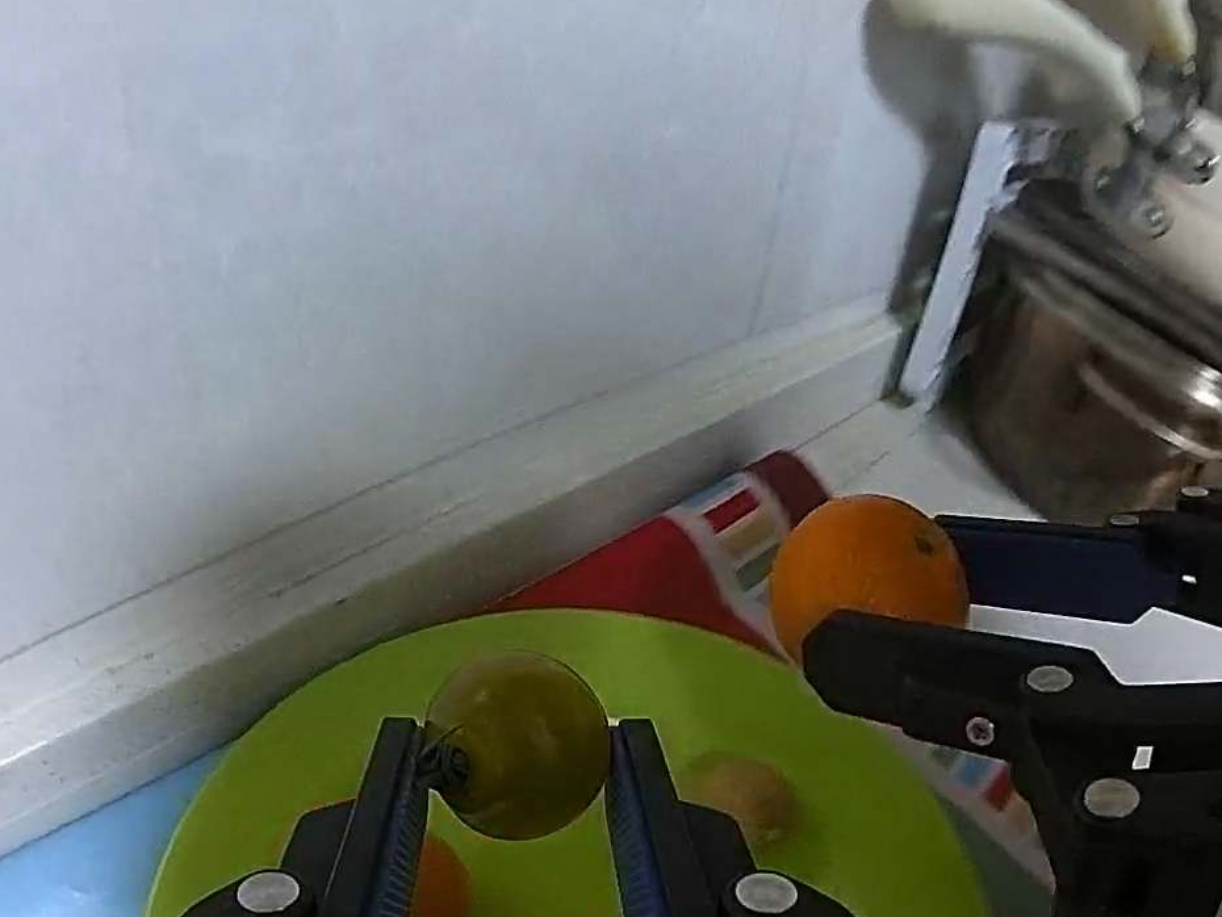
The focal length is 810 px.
Looking at the picture, what's the actual width of the green fruit near (520, 737)?
[A] 26.0 cm
[B] 2.7 cm
[C] 12.1 cm
[D] 5.7 cm
Answer: B
